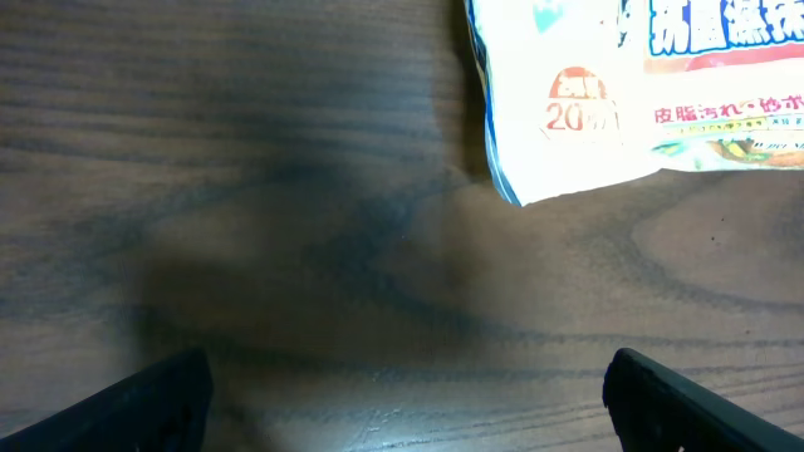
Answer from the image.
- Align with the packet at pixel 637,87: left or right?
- Looks like right.
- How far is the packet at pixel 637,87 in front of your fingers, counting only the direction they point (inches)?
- Around 3.6 in forward.
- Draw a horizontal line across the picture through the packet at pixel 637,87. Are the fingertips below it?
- Yes.
